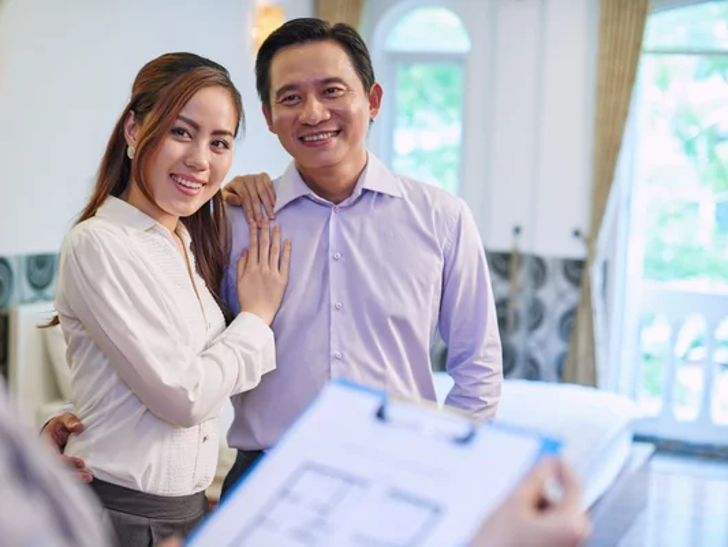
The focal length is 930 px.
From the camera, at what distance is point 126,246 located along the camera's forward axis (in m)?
1.57

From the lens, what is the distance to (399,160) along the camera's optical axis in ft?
22.0

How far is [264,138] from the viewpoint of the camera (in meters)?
5.95

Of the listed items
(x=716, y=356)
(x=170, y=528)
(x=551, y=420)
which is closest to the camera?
(x=170, y=528)

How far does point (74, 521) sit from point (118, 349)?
0.79 metres

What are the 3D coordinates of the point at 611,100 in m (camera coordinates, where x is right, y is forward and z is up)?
(1.55, 5.86, 1.09)

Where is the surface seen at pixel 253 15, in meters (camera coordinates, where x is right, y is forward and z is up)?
(-0.68, 5.69, 1.58)

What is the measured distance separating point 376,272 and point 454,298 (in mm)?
192

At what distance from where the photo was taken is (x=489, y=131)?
20.3 ft

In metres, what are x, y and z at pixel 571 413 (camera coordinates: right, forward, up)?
(0.91, 4.09, -0.61)

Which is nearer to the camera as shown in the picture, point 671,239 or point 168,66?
point 168,66

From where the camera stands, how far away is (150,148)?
5.54 ft

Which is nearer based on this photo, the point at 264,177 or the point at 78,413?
the point at 78,413

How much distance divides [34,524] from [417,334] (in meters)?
1.37

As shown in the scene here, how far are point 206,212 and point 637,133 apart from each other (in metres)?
4.63

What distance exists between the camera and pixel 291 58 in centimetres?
198

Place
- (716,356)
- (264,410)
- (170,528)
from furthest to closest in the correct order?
(716,356) > (264,410) > (170,528)

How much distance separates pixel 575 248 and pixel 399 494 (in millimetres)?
5295

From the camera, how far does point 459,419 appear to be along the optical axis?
959 mm

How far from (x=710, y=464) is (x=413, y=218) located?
4.27 meters

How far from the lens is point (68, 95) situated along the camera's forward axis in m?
4.12

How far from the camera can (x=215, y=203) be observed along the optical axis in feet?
6.35

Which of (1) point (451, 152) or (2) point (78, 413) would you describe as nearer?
(2) point (78, 413)
